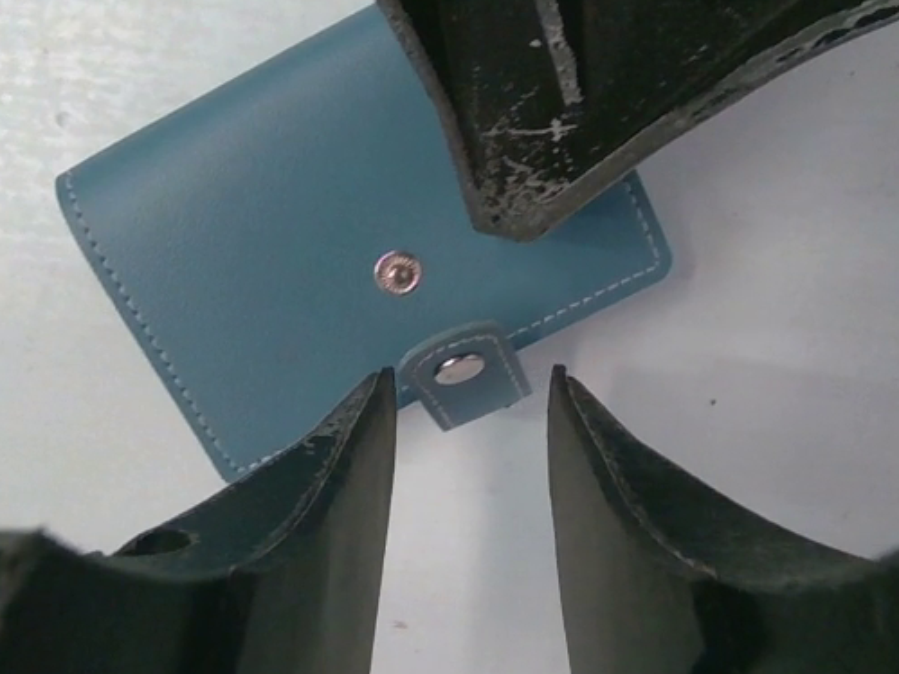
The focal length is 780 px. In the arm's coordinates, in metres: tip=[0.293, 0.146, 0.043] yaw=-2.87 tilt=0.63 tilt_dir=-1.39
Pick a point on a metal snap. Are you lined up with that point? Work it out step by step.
Metal snap: pixel (462, 368)
Where the gripper would land if lowered vertically: (468, 385)
Gap right in the picture ≈ -0.001 m
Gap up in the picture ≈ 0.004 m
Picture right, in the arm's axes = (cos(yaw), sin(yaw)) = (cos(-2.87), sin(-2.87)) = (-0.963, -0.268)
Picture up, in the arm's axes = (-sin(yaw), cos(yaw)) = (0.268, -0.963)
Move = gap right × picture right + gap up × picture up = -0.001 × (-0.963, -0.268) + 0.004 × (0.268, -0.963) = (0.002, -0.004) m
Target = tip + move = (0.293, 0.146) + (0.002, -0.004) = (0.295, 0.142) m
Distance to move = √(0.002² + (-0.004)²) = 0.004 m
Lined up (within 0.02 m)? 0.004 < 0.02, so yes
